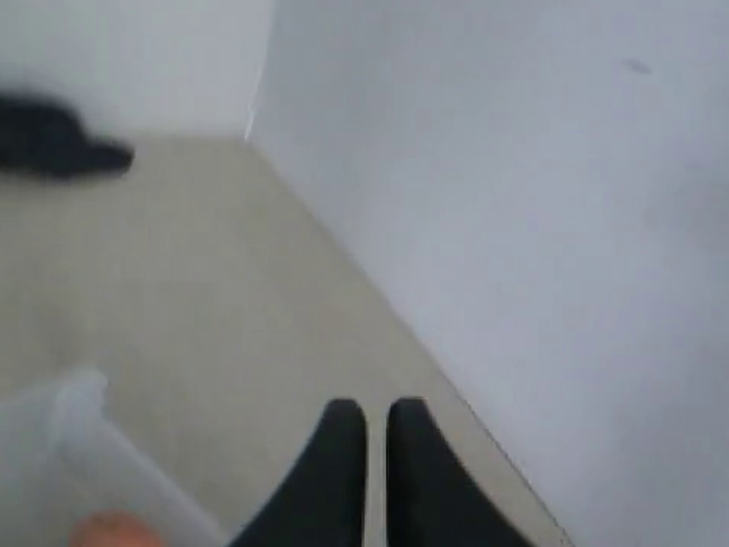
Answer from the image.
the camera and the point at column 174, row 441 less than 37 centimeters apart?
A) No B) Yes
A) No
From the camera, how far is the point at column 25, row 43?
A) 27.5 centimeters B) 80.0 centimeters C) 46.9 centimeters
B) 80.0 centimeters
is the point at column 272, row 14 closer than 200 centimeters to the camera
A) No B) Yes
B) Yes
